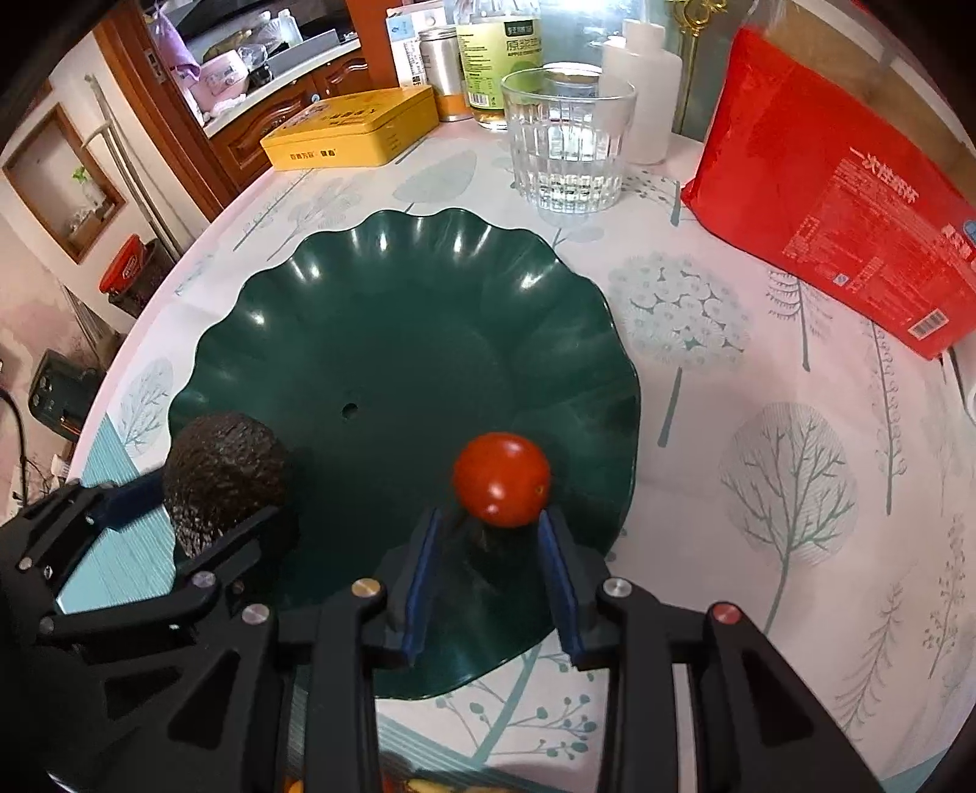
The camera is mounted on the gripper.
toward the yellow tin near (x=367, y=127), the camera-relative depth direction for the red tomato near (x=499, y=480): farther
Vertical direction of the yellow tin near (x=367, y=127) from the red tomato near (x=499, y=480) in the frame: up
